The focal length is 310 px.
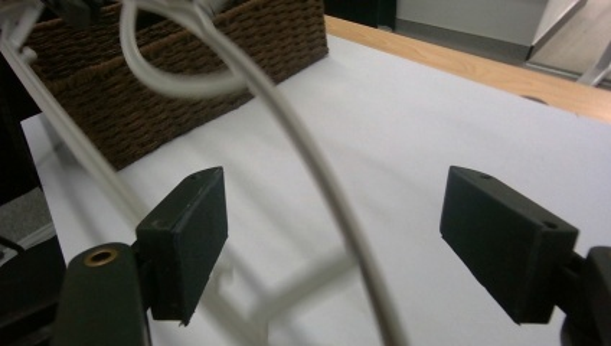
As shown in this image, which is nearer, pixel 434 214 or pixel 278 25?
pixel 434 214

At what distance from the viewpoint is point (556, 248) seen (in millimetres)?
67

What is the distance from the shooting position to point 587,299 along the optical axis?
0.062 meters

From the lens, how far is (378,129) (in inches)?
14.61

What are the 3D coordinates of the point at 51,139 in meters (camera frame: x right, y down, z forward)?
(-0.373, -0.049, 0.456)

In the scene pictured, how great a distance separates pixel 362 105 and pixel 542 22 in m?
1.612

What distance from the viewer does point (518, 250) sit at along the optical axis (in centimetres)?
7.3

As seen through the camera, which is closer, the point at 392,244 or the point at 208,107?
the point at 392,244

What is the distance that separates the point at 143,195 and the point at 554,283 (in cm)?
37.1

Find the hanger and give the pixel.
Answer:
(317,173)

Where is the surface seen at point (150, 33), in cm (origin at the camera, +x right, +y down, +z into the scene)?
(-23.0, -20.6, 46.3)

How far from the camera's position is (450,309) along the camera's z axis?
0.742 ft

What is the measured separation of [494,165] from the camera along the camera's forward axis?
1.021ft

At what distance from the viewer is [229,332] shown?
0.232m

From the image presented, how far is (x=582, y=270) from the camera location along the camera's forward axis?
2.54 inches

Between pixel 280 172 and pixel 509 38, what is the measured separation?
5.788 feet

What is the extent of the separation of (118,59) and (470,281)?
0.395m

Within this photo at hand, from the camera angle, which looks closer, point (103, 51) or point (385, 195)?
point (385, 195)
